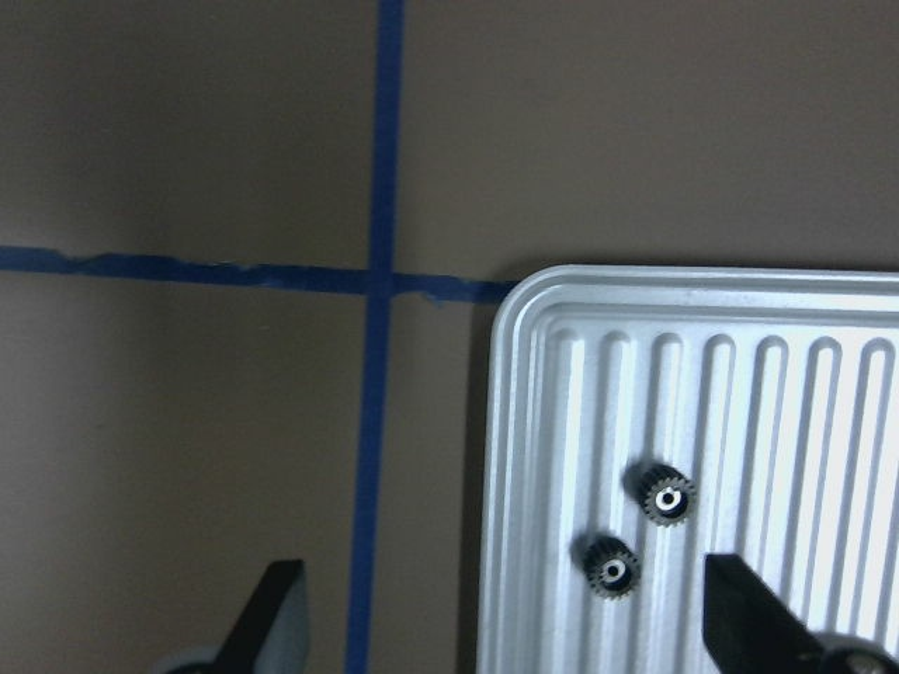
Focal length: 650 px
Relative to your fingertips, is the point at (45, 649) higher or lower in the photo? In the photo, the point at (45, 649) appears lower than the fingertips.
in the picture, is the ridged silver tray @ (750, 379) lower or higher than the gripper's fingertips The ridged silver tray @ (750, 379) is higher in the picture.
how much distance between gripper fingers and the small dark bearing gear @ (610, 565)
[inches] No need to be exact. Around 5 in, I'd say.
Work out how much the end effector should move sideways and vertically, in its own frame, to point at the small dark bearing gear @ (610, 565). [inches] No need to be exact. Go 2 in to the right and 2 in down.
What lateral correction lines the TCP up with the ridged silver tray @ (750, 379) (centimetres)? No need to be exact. Around 11 cm to the right.
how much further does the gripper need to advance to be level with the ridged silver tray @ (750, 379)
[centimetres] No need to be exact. 10 cm or so.
